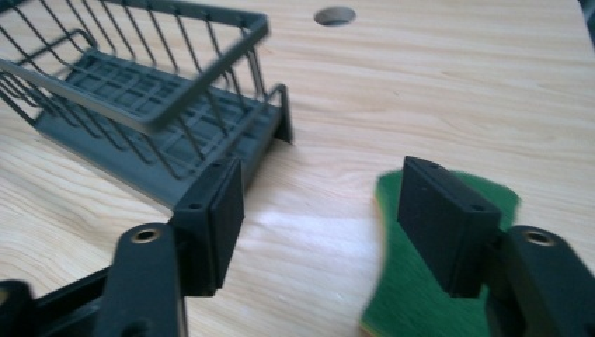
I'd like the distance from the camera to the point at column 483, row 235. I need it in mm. approximately 71 millimetres
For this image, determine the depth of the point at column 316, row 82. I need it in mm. approximately 289 millimetres
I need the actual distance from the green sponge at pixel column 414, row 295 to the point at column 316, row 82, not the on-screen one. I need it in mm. approximately 208 millimetres
